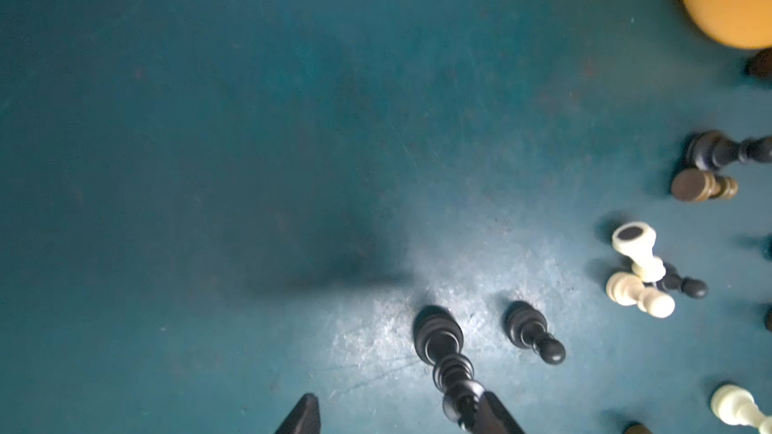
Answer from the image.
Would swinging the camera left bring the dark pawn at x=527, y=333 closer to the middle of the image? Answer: No
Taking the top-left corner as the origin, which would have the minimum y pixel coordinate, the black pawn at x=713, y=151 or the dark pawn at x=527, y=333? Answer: The black pawn
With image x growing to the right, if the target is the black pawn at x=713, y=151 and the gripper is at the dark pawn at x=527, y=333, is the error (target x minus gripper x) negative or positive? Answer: Positive
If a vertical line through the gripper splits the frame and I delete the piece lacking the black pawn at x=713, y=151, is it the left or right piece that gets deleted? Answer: Left
